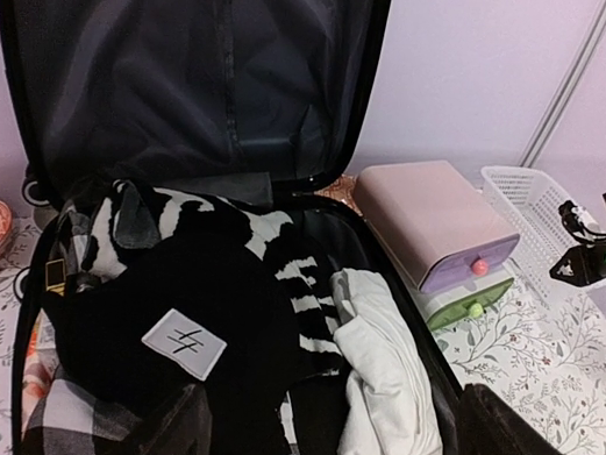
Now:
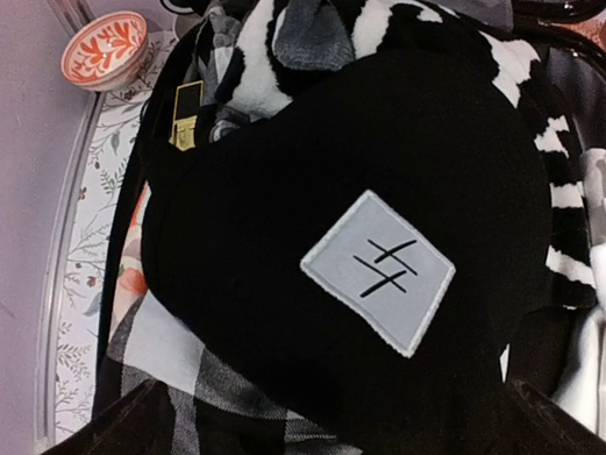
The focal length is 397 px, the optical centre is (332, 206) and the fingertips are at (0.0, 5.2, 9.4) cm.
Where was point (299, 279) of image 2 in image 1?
[141, 347]
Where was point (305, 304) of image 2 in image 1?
[146, 357]
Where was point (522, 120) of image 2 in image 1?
[266, 264]
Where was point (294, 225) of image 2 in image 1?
[136, 324]
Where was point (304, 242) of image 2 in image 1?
[141, 331]
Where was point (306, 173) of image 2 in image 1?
[139, 302]
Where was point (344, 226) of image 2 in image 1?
[161, 324]
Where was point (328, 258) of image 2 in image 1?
[154, 337]
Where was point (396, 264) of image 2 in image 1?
[190, 340]
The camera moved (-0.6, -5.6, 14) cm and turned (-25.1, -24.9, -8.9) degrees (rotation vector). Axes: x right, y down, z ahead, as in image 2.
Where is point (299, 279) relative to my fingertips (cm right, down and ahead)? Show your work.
Match in image 1: (141, 347)
Lens distortion: too large to triangulate
Depth ≈ 12.7 cm
Right of the camera = (x - centre x) * depth / focal length = (299 - 332) * 12.7 / 397 = -1.1 cm
Down from the camera = (y - centre y) * depth / focal length = (279 - 206) * 12.7 / 397 = 2.3 cm
From the fingertips = (right, down, depth) - fingertips = (-1.1, 2.3, 12.7) - (0.0, 5.2, 9.4) = (-1.1, -2.9, 3.3) cm
Is that point where the fingertips would close? no
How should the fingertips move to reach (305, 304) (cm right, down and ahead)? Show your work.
Match in image 1: (146, 357)
Lens distortion: too large to triangulate
Depth ≈ 12.4 cm
Right of the camera = (x - centre x) * depth / focal length = (305 - 332) * 12.4 / 397 = -0.8 cm
Down from the camera = (y - centre y) * depth / focal length = (304 - 206) * 12.4 / 397 = 3.1 cm
From the fingertips = (right, down, depth) - fingertips = (-0.8, 3.1, 12.4) - (0.0, 5.2, 9.4) = (-0.8, -2.1, 3.0) cm
Is that point where the fingertips would close? no
